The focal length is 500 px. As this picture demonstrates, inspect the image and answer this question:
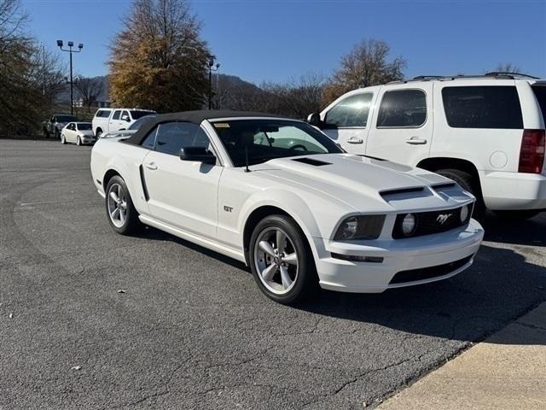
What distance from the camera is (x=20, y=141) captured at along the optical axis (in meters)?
29.2

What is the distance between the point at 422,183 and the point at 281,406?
226 cm

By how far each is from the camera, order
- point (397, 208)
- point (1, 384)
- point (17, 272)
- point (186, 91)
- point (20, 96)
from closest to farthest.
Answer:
point (1, 384)
point (397, 208)
point (17, 272)
point (20, 96)
point (186, 91)

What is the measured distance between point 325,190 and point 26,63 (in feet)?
127

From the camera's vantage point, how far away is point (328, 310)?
3.97m

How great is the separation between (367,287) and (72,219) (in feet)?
16.0

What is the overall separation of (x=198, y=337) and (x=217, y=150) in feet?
6.16

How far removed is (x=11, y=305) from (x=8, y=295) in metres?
0.22

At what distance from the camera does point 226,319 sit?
379 cm

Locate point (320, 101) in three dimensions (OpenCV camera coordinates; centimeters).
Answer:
(473, -1036, 5000)

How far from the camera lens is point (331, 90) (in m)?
52.3

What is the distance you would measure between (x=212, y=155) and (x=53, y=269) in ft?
6.19

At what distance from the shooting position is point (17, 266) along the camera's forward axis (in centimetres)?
485

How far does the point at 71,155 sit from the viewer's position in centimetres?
1870

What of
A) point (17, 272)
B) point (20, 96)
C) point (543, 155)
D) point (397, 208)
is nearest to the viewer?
point (397, 208)

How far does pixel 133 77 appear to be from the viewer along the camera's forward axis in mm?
41875

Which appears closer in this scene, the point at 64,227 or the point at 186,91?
the point at 64,227

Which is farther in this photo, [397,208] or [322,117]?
[322,117]

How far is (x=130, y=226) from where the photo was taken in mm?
5969

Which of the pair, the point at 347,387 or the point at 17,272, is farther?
the point at 17,272

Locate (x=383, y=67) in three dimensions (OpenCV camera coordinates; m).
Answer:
(12.53, -15.63, 56.75)

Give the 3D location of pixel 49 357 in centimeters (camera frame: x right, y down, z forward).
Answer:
(-140, 96, 315)

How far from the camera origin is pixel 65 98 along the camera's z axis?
6275cm
